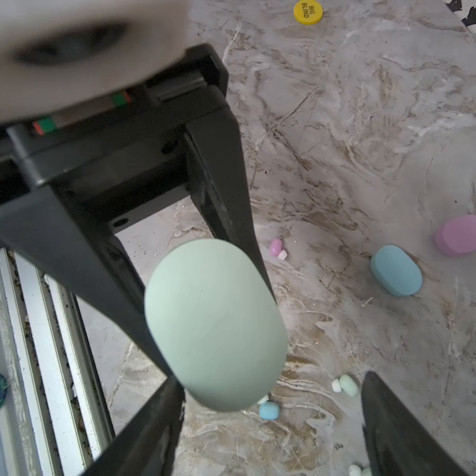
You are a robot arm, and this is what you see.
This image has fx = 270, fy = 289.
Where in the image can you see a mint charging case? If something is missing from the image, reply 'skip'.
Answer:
(215, 325)
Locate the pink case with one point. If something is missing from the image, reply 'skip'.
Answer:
(461, 235)
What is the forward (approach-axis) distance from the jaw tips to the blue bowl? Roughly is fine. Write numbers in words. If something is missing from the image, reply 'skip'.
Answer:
skip
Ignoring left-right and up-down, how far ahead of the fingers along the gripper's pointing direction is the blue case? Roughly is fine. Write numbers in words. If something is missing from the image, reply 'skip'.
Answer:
One hundred ninety-six millimetres.
